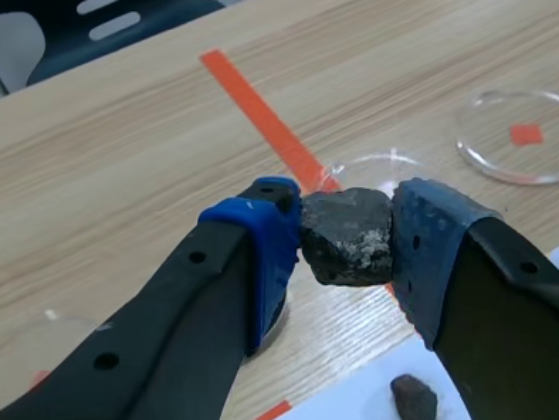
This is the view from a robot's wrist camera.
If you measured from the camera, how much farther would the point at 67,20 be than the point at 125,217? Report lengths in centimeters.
Approximately 66.2 cm
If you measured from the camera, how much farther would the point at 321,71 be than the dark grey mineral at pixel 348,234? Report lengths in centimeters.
Approximately 32.6 cm
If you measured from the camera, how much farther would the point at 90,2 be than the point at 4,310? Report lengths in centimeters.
Approximately 71.8 cm
